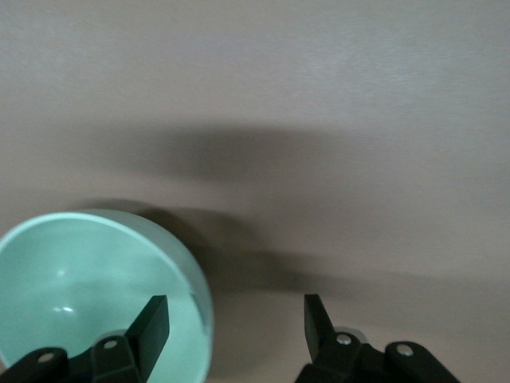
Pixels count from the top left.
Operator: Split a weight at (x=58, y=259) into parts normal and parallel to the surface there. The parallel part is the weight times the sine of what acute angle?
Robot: 42°
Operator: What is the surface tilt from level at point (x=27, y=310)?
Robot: 58°
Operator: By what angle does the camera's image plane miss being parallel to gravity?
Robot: 74°
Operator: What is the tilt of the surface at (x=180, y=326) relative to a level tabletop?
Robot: 30°
